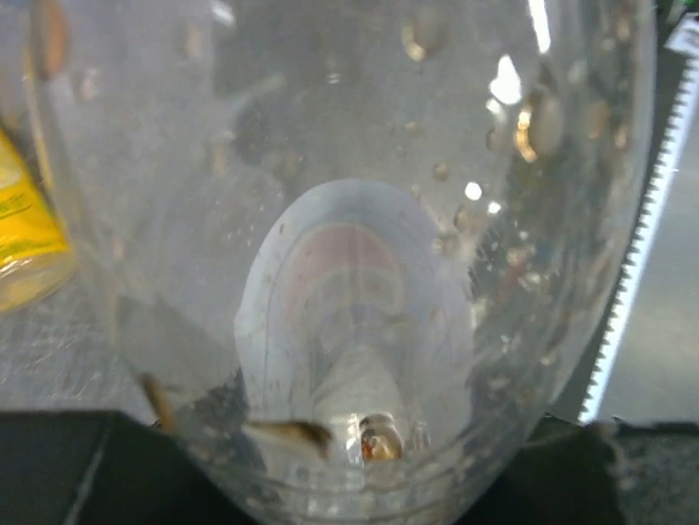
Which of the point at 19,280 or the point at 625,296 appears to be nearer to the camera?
the point at 19,280

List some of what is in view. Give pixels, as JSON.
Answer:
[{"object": "clear bottle", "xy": [362, 218]}]

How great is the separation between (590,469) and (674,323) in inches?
16.16

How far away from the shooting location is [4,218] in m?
0.25

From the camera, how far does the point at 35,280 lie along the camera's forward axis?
0.28 meters

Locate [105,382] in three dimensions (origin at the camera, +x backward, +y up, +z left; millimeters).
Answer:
(-308, -78, 158)

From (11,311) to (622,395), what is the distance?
43.4 centimetres

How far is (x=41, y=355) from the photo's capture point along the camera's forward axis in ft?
1.00

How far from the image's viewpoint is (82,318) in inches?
12.17

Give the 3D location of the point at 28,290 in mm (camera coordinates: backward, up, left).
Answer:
(-282, -16, 189)

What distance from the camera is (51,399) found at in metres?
0.30

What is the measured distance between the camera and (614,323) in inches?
13.92

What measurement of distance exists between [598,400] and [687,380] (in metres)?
0.08

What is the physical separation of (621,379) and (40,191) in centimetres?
43.3

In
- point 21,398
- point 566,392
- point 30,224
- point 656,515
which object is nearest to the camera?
point 656,515

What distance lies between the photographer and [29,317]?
305 millimetres

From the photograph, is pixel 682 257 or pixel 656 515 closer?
pixel 656 515

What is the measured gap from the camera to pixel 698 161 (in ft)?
1.22
